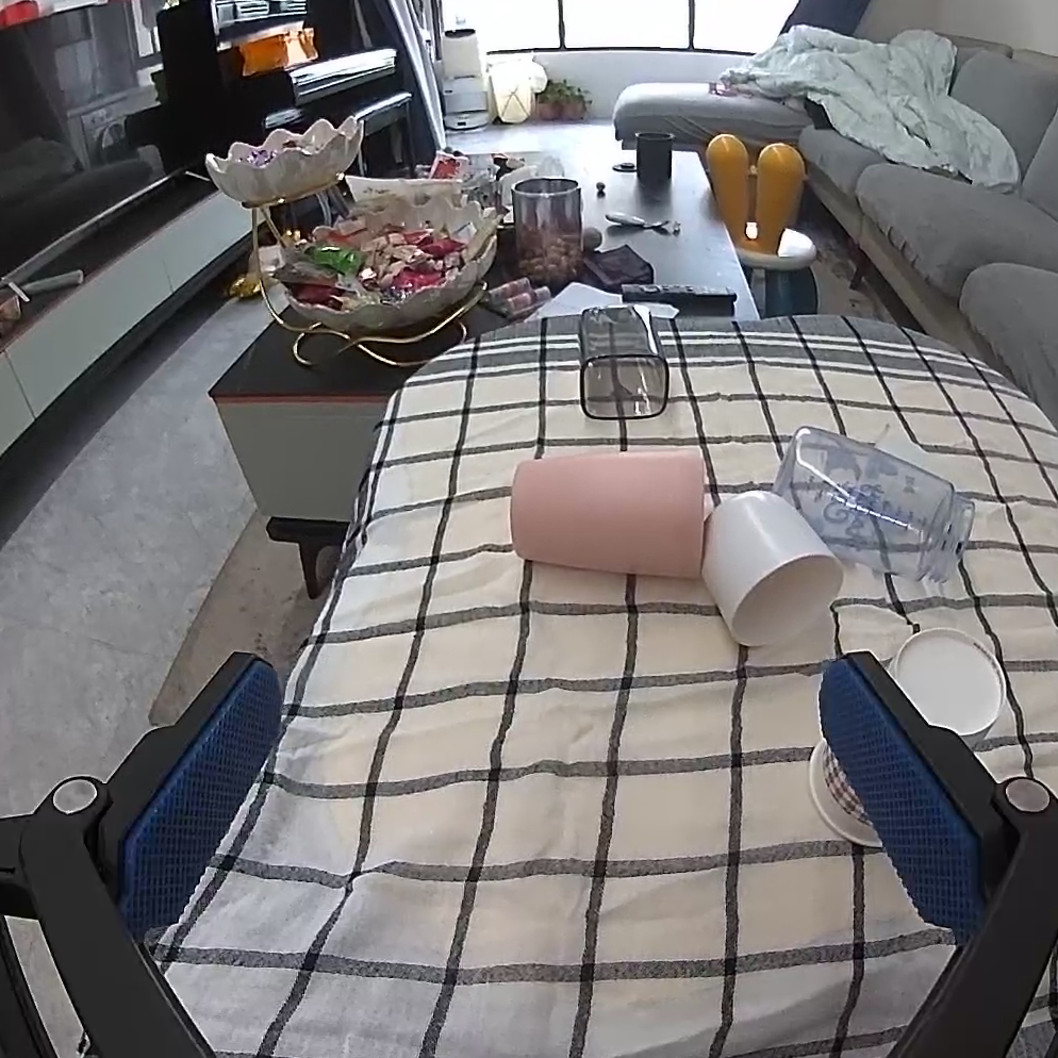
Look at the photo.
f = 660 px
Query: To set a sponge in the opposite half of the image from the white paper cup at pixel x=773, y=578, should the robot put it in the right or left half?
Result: left
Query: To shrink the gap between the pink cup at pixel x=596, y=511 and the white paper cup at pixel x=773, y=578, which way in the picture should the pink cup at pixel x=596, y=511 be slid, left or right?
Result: right
